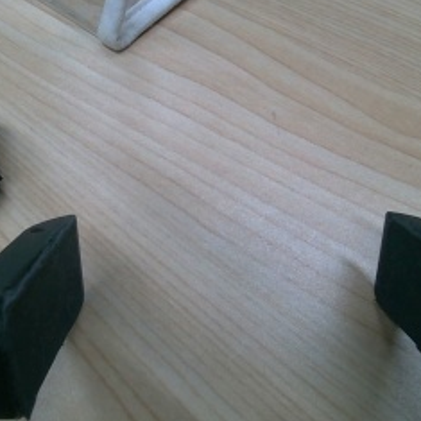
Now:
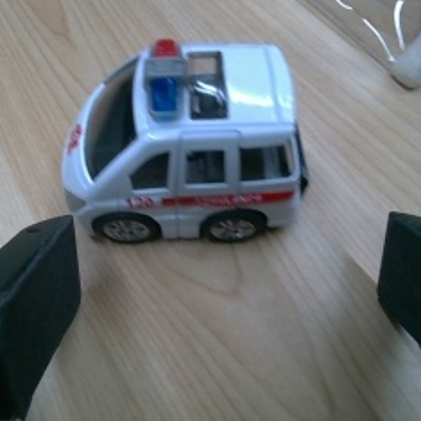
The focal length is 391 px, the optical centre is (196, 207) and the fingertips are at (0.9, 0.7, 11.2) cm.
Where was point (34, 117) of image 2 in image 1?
out of view
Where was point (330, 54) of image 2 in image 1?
[46, 37]
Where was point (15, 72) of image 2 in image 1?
out of view
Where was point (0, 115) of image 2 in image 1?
out of view
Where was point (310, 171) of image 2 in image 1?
[21, 148]
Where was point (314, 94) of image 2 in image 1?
[28, 76]
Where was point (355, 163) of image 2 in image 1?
[66, 130]
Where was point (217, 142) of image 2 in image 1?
out of view
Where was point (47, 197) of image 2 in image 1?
out of view
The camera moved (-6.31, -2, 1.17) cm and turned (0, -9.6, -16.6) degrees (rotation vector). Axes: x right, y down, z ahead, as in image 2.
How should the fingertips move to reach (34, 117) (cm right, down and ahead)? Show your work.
Same point in image 1: out of view, so can't triangulate
Depth by eye ≈ 13.4 cm
Right of the camera = (x - centre x) × depth / focal length = (34 - 196) × 13.4 / 391 = -5.6 cm
Down from the camera = (y - centre y) × depth / focal length = (117 - 207) × 13.4 / 391 = -3.1 cm
Offset = (right, down, depth) - fingertips = (-5.6, -3.1, 13.4) - (0.9, 0.7, 11.2) = (-6.5, -3.8, 2.2) cm
Between the fingers? no
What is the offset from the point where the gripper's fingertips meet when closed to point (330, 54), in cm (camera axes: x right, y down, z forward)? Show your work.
Same point in image 1: (46, 37)
Lens distortion: small
Corrected for the turn = (46, 37) rotated by (0, 9.6, 16.6) degrees = (168, 18)
Disparity in x = 168 - 330 = -162 px
Pixels from centre = 168 - 196 = -28 px
Depth = (focal length × move right - pixels from centre × move ahead) / disparity = (391 × (-6.31) - (-28) × 1.17) / (-162) = (-2467.21 - (-32.76)) / (-162) = -2434.45 / (-162) = 15.0 cm
Right of the camera = (x - centre x) × depth / focal length = (330 - 196) × 15.0 / 391 = 5.1 cm
Down from the camera = (y - centre y) × depth / focal length = (54 - 207) × 15.0 / 391 = -5.9 cm
Offset = (right, down, depth) - fingertips = (5.1, -5.9, 15.0) - (0.9, 0.7, 11.2) = (4.2, -6.6, 3.8) cm
Between the fingers? no
